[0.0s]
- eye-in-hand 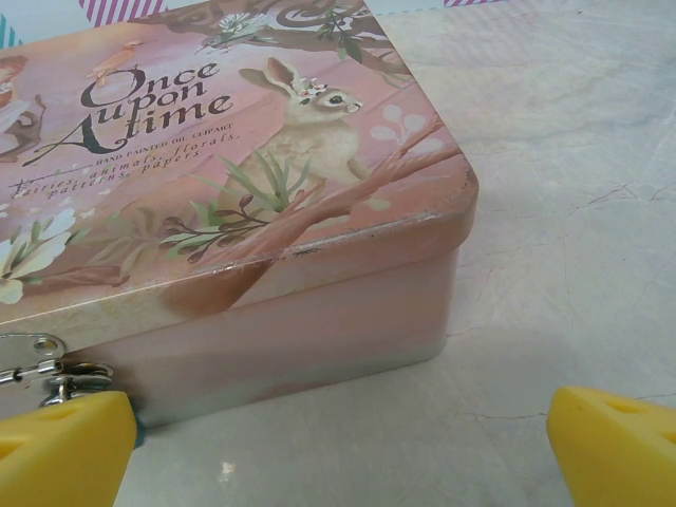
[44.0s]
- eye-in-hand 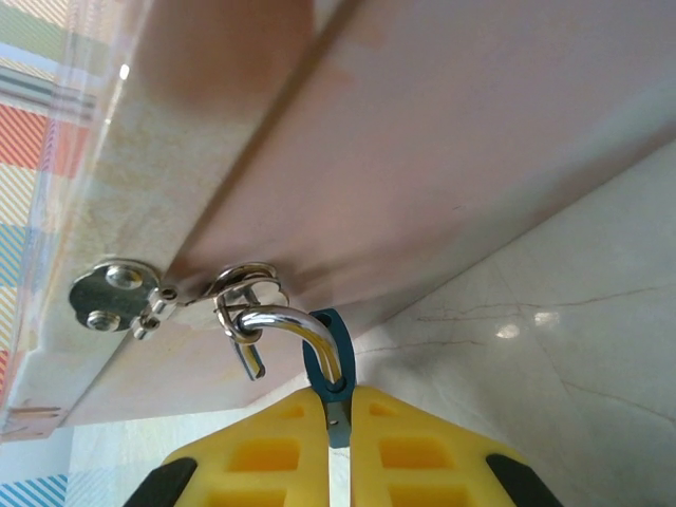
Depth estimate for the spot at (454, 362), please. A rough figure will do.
about 104 mm
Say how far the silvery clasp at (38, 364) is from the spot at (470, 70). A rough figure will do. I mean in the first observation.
about 299 mm
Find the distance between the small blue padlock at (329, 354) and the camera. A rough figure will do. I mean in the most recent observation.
about 88 mm
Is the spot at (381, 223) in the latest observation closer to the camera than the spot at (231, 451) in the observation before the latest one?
yes
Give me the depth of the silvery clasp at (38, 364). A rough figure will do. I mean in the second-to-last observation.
about 107 mm
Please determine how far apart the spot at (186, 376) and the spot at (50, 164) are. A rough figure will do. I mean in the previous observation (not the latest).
about 84 mm
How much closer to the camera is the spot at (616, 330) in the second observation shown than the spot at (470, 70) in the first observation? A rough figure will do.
213 mm
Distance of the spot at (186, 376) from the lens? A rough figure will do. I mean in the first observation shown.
about 133 mm
